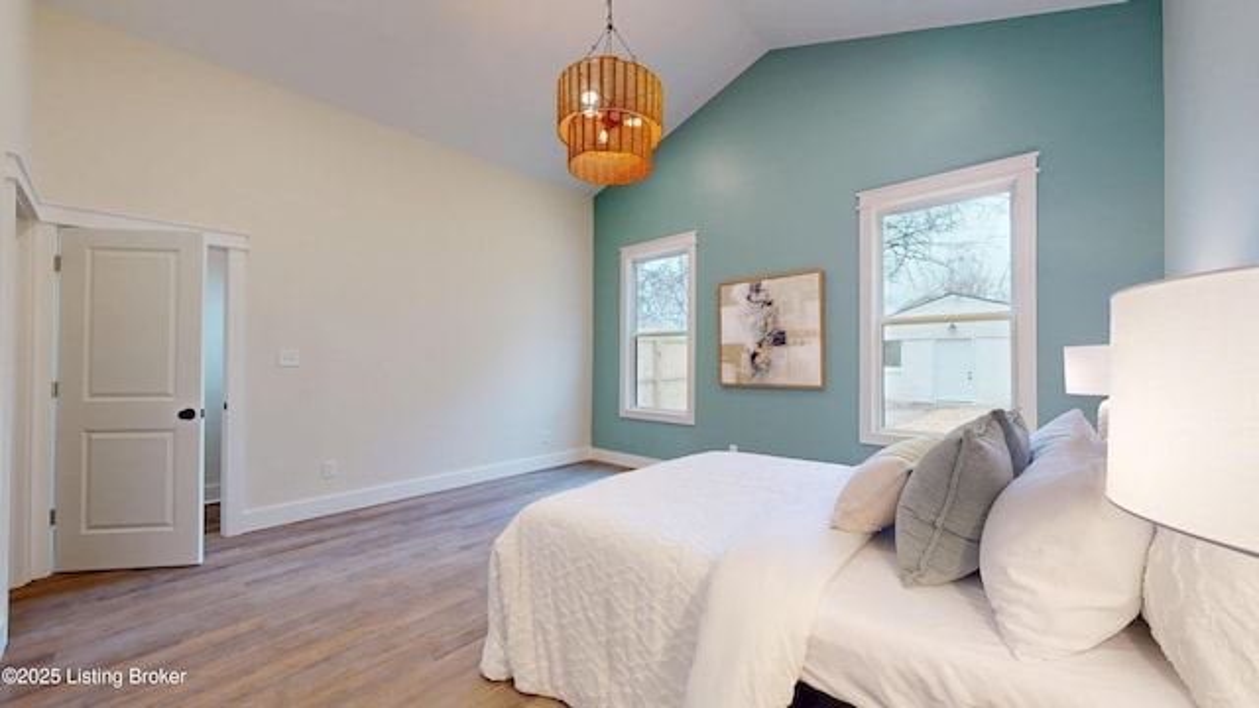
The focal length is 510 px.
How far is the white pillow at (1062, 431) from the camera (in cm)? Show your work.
Edges: (1031, 450), (1103, 441)
Actual size: about 23.1 cm
Size in pixels = sqrt((1103 - 1031)^2 + (450 - 441)^2) = 73 px
Distance = focal length * actual size / size in pixels = 510 * 23.1 / 73 = 161.4 cm
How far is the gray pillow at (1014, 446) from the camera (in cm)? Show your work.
Edges: (997, 409), (1020, 474)
Actual size: about 20.0 cm
Size in pixels = sqrt((1020 - 997)^2 + (474 - 409)^2) = 69 px
Distance = focal length * actual size / size in pixels = 510 * 20.0 / 69 = 147.8 cm
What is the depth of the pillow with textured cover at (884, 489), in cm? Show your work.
Edges: (831, 526), (941, 437)
Actual size: about 40.2 cm
Size in pixels = sqrt((941 - 831)^2 + (526 - 437)^2) = 141 px
Distance = focal length * actual size / size in pixels = 510 * 40.2 / 141 = 145.4 cm
